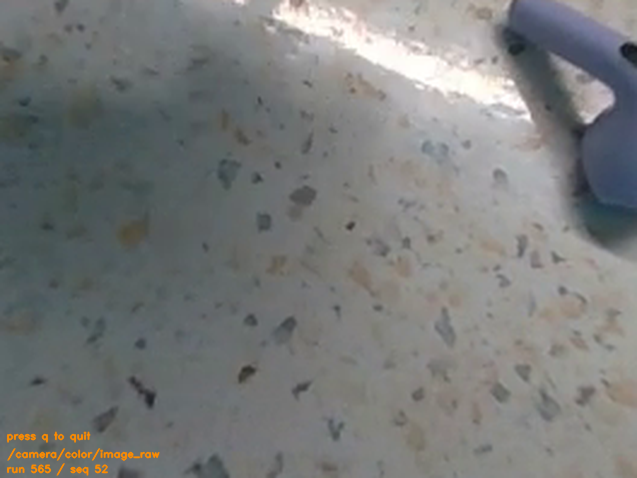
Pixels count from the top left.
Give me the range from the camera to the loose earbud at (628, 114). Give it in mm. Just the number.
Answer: 115
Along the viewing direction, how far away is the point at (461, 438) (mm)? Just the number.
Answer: 112
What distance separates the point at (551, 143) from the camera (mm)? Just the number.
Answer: 124
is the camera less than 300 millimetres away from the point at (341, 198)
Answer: Yes.
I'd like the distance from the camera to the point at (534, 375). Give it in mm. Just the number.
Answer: 115
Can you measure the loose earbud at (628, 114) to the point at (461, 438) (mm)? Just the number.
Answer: 43
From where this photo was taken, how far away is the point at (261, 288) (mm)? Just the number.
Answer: 114
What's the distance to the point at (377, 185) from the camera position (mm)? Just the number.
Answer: 119
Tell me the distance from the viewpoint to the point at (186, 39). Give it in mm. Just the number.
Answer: 121
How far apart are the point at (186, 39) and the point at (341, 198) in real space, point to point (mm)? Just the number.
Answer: 29
